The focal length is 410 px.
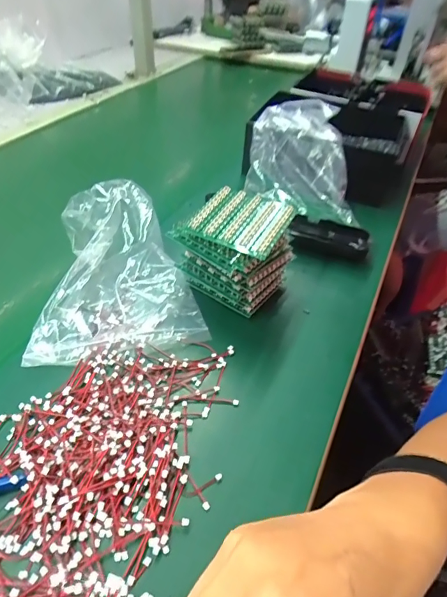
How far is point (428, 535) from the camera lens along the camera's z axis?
0.656 feet

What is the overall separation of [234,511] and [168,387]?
0.392ft

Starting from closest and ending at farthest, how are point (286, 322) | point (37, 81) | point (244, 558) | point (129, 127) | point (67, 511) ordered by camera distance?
point (244, 558), point (67, 511), point (286, 322), point (37, 81), point (129, 127)

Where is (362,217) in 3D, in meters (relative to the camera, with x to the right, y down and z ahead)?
(0.242, -0.142, 0.716)

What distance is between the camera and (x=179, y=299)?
17.89 inches

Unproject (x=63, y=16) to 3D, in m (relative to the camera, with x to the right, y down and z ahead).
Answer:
(-0.473, -0.833, 1.214)

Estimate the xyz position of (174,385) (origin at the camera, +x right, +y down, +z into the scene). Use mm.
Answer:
(-45, 81, 381)

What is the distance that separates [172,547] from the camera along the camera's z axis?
28.4 centimetres

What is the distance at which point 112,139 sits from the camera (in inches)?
46.83

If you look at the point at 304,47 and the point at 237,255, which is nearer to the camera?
the point at 237,255

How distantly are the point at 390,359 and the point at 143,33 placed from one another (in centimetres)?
98.2

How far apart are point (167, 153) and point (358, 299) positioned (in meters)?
1.018

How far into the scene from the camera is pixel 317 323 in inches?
17.87

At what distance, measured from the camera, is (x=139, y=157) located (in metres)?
1.292

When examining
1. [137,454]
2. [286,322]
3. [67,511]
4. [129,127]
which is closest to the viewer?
[67,511]

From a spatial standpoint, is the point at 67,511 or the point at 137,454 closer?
the point at 67,511

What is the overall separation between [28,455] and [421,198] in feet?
3.648

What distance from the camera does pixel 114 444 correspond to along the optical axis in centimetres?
32.2

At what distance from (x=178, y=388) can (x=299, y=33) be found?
130.2cm

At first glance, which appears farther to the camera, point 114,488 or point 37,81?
point 37,81

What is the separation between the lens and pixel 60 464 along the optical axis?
0.310m

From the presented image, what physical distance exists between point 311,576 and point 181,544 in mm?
155

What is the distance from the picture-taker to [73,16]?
124.6cm
